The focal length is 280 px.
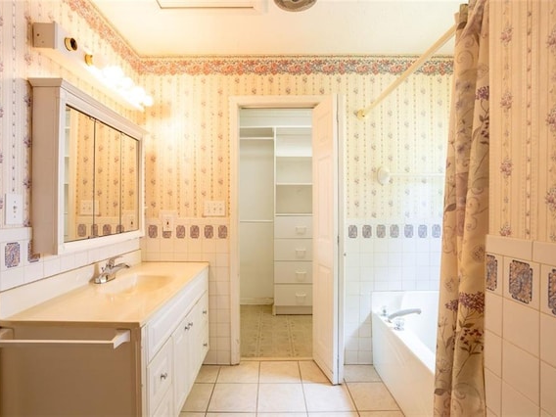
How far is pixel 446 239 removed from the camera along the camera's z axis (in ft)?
3.59

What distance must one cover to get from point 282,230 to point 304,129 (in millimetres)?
1302

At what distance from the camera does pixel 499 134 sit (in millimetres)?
828

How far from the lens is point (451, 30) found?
4.05 ft

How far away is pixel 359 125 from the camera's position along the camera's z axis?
2.39 meters

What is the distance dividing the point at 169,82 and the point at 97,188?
1.17m

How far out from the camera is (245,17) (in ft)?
6.10

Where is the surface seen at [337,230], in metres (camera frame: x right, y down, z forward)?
(0.43, 0.16, 2.08)

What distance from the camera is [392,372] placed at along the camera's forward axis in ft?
6.48

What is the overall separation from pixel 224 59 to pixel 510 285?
2.36m

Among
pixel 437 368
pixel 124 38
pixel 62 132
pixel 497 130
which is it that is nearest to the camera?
pixel 497 130

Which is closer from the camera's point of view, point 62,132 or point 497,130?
point 497,130

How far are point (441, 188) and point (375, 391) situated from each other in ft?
5.41

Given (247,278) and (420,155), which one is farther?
(247,278)

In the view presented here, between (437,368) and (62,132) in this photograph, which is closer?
(437,368)

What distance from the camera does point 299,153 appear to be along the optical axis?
358 cm

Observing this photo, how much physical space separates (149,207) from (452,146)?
211 cm

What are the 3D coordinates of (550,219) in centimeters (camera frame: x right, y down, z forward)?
(63, 3, 68)

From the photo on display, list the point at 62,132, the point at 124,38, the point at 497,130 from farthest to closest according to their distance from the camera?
1. the point at 124,38
2. the point at 62,132
3. the point at 497,130

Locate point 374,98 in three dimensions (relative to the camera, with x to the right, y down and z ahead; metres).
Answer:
(0.80, -0.92, 2.39)

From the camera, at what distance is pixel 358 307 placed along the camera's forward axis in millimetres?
2375

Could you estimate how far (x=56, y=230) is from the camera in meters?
1.25

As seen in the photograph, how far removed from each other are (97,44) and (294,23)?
4.23ft
